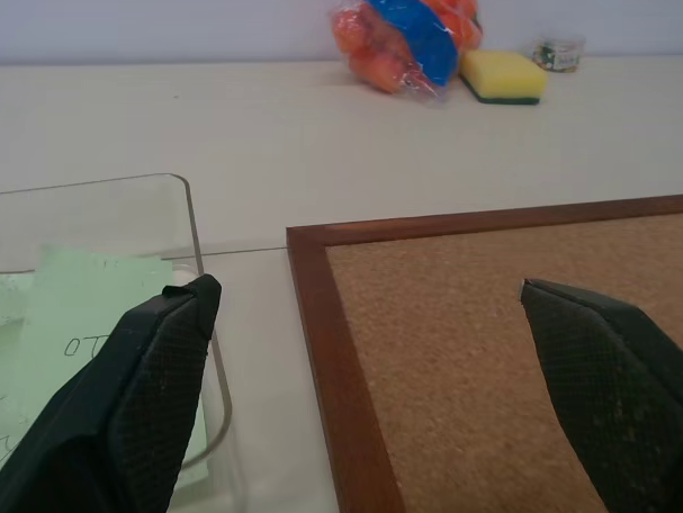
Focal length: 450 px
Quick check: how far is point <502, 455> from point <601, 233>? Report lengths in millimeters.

167

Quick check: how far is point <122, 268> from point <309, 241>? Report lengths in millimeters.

94

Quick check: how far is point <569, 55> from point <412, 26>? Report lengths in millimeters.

262

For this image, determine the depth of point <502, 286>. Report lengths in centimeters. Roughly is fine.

22

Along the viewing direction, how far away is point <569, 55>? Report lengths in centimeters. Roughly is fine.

56

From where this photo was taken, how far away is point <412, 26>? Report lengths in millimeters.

420

